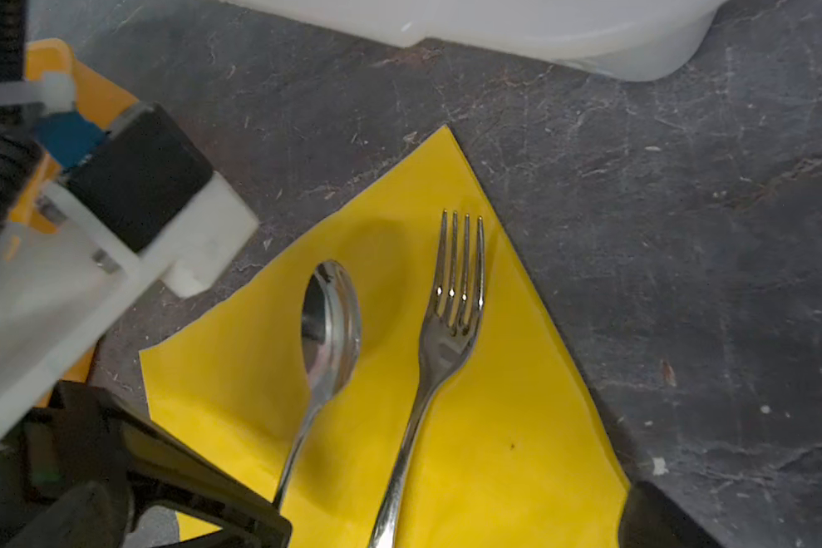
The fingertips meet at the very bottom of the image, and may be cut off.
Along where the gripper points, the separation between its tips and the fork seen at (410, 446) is 3.3 inches.
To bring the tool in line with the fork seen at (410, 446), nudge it right.
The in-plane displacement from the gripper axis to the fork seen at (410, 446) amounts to 0.7 inches right and 3.0 inches down.
